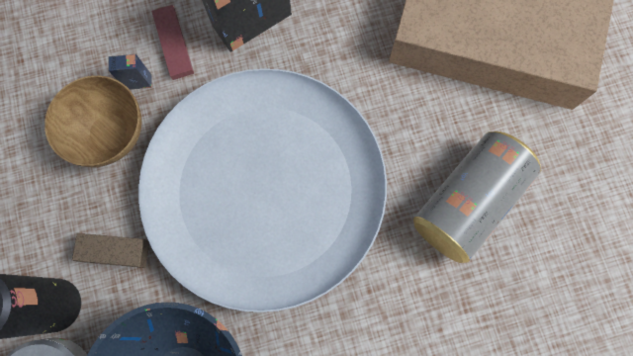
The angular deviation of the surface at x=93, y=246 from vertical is 90 deg.
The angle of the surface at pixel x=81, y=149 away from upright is 46 deg.
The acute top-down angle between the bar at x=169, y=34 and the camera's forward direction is 15 deg.
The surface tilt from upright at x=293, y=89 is 57 deg.
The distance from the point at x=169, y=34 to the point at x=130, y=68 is 7.7 centimeters.
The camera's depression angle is 77 deg.
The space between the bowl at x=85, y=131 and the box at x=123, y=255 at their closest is 6.7 centimeters.
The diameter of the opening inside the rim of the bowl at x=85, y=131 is 9.2 centimeters.
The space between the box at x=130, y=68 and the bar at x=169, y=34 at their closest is 2.0 centimeters.
